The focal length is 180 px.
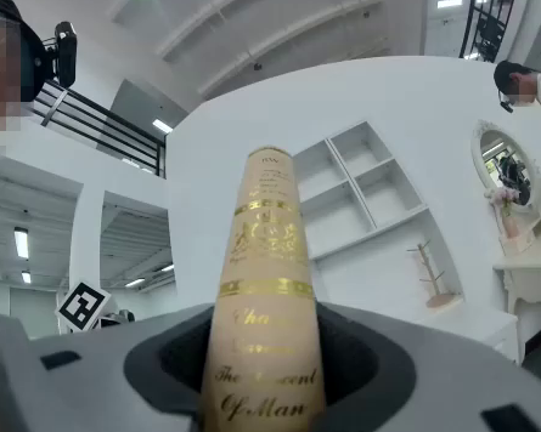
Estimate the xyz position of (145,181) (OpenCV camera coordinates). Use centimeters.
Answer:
(-142.5, -39.3, 182.8)

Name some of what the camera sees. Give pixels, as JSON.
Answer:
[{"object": "book", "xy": [263, 320]}]

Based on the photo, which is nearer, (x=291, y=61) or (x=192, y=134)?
(x=192, y=134)

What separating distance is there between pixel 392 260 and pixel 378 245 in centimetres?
12.0

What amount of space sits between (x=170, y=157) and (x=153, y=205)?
802 mm

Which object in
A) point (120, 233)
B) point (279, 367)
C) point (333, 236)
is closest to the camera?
point (279, 367)

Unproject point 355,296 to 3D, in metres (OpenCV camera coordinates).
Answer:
(0.521, 0.496, 1.016)

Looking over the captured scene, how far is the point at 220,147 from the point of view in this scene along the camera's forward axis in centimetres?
182.2

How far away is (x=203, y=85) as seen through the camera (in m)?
3.75

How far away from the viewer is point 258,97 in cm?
176.5

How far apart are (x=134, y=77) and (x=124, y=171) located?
2.42 metres

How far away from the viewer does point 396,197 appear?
102.8cm

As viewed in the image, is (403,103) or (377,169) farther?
(403,103)

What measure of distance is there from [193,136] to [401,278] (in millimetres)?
2523

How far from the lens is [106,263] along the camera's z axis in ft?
10.47

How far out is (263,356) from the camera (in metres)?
0.07

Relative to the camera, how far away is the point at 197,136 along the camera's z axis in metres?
2.08

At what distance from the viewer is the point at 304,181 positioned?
132.9cm
